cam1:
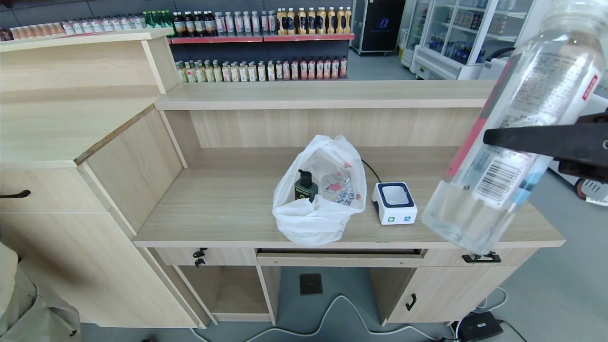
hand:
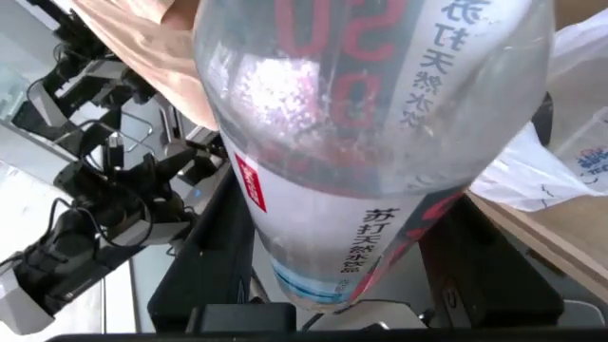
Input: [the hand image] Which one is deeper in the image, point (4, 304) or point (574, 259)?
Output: Point (4, 304)
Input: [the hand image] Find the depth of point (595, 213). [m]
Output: 0.412 metres
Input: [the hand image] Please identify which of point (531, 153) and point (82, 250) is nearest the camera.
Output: Point (531, 153)
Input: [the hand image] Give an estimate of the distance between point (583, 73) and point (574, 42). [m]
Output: 0.049 metres
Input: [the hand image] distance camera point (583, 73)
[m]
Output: 0.438 metres
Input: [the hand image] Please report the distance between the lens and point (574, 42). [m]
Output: 0.422 metres
